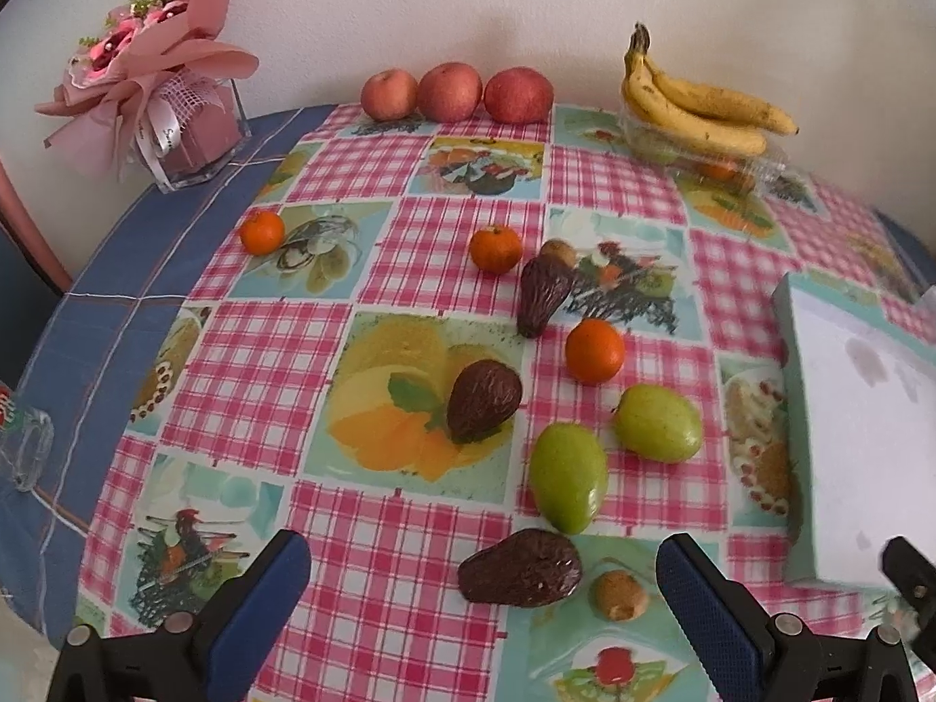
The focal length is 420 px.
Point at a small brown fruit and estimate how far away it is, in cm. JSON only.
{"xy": [485, 397], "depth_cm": 21.0}
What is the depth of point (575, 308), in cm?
26.9
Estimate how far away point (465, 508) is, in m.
0.21
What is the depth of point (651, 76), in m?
0.29
